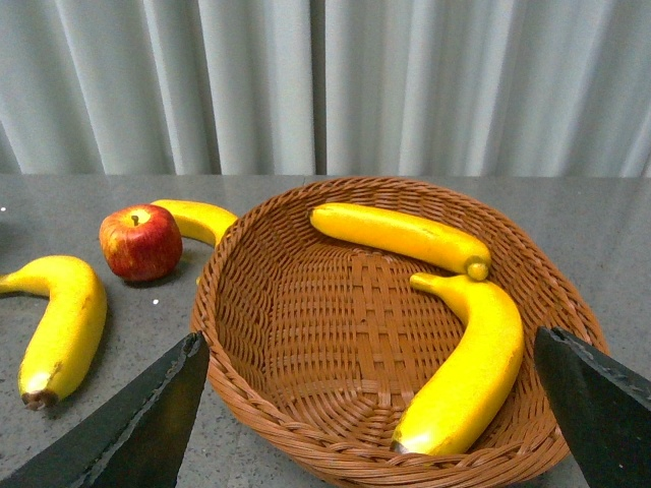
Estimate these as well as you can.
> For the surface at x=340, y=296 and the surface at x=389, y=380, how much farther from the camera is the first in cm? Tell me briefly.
Roughly 7.8cm.
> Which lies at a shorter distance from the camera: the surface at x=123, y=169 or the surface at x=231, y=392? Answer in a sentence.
Pretty sure it's the surface at x=231, y=392.
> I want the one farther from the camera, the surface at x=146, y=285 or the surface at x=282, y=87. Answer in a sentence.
My answer is the surface at x=282, y=87.
